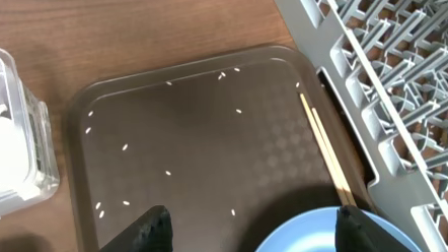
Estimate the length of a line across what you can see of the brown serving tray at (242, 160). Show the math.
True size: about 31.0 cm
Opposite edges: (73, 204), (350, 144)
Apparent size = sqrt((350 - 73)^2 + (204 - 144)^2) = 283 px
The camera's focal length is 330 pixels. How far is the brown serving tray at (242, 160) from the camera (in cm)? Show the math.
Depth = focal length * true size / apparent size = 330 * 31.0 / 283 = 36.1 cm
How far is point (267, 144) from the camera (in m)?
0.389
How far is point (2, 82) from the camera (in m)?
0.312
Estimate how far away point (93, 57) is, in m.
0.398
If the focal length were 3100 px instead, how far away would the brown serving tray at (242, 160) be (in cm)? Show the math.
Depth = focal length * true size / apparent size = 3100 * 31.0 / 283 = 339.6 cm
